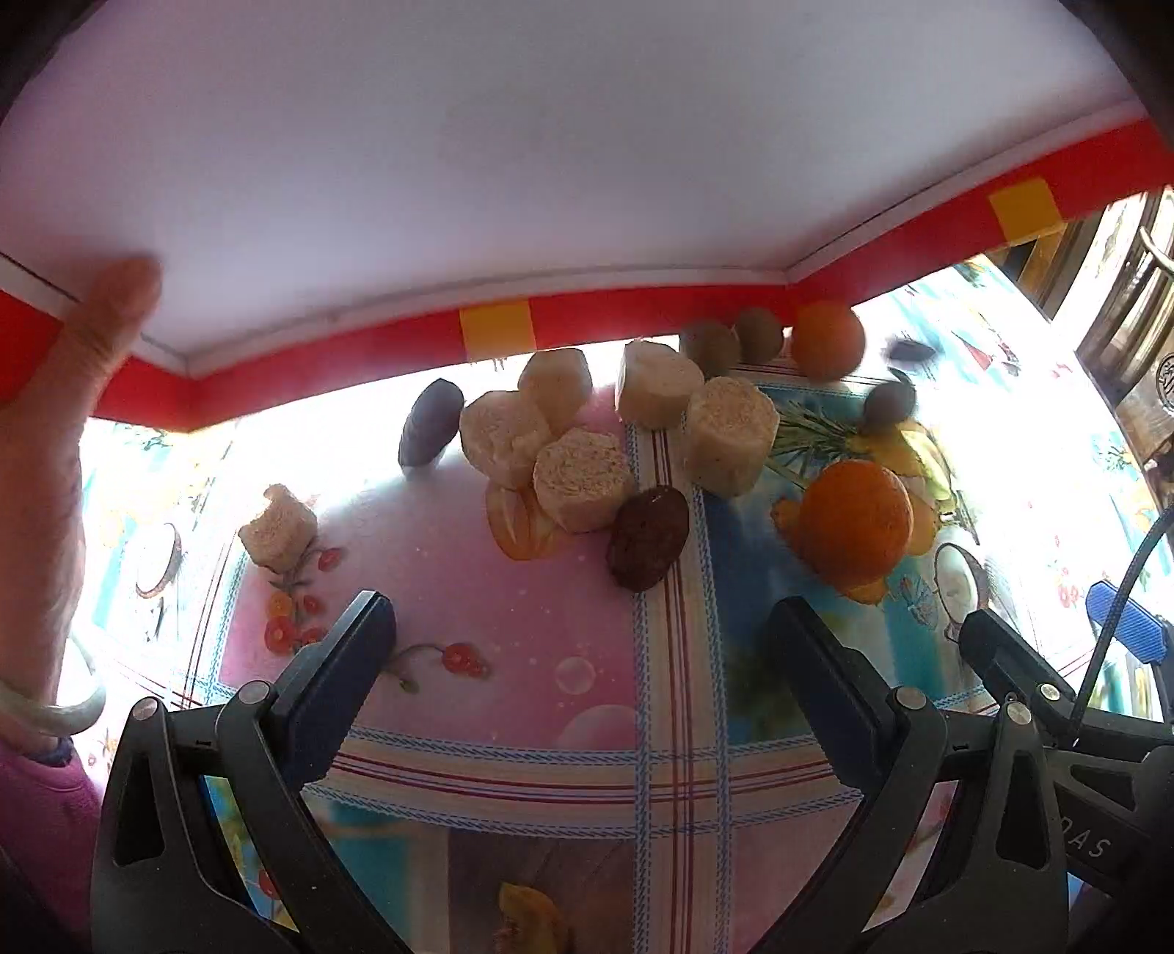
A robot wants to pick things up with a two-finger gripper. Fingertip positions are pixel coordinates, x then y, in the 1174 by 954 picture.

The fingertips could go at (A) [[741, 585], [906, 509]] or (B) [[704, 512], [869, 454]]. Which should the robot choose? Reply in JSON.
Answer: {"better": "A", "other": "slips"}

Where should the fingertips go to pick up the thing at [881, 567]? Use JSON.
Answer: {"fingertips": [[732, 587], [916, 514]]}

